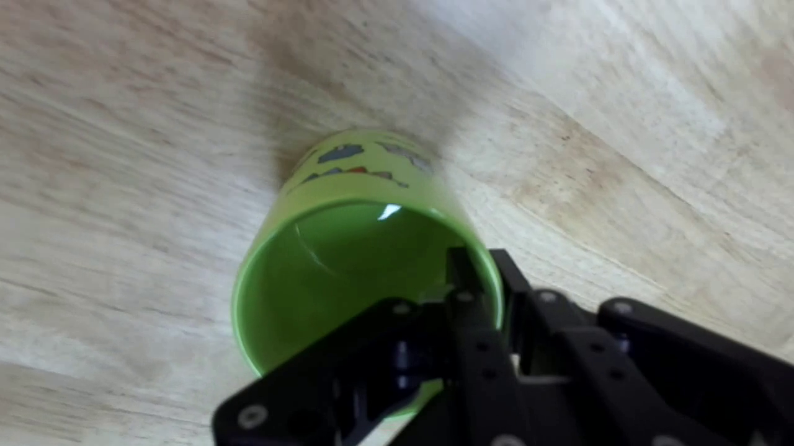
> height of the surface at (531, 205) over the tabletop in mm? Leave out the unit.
0
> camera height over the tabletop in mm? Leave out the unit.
210
